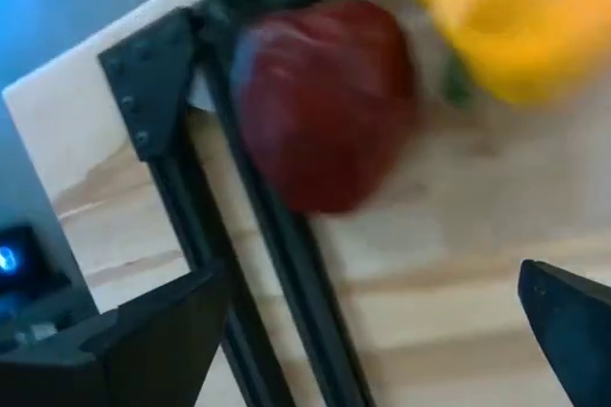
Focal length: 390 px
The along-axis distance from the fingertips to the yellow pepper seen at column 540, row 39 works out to 1 inch.
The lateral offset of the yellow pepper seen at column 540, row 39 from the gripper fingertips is 2 inches to the right.
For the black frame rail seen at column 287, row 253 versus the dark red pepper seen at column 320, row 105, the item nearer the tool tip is the dark red pepper.
